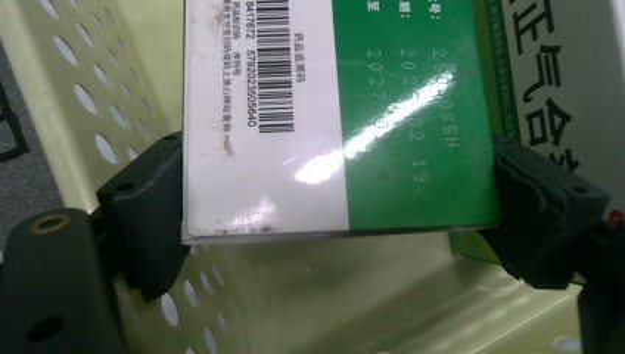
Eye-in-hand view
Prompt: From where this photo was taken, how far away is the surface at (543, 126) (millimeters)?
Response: 95

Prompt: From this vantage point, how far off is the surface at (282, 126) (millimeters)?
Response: 69

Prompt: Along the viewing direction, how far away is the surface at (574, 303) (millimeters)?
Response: 158

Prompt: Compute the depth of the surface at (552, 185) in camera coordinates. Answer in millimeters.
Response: 61

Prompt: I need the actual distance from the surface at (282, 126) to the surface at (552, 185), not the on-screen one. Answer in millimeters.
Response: 55

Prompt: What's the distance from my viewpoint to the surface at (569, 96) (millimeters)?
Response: 86

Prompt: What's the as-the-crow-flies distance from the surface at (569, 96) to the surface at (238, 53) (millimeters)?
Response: 88

